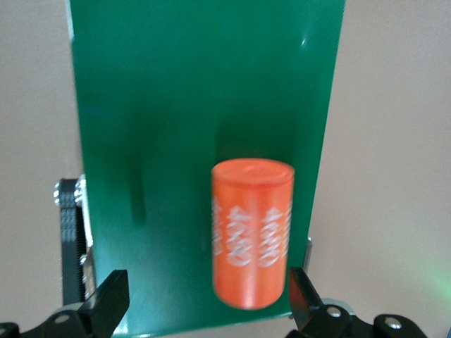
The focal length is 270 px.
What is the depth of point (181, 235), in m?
0.181
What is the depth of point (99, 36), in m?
0.137
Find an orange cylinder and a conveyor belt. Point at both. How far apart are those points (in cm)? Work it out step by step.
Orange cylinder: pixel (252, 232), depth: about 14.7 cm
Conveyor belt: pixel (176, 105), depth: about 15.5 cm
Difference across the image: about 8.2 cm
Depth difference = 15.5 - 14.7 = 0.8 cm
Distance = sqrt(difference across the image^2 + depth difference^2) = sqrt(8.2^2 + 0.8^2) = 8.2 cm
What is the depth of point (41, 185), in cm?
21.8
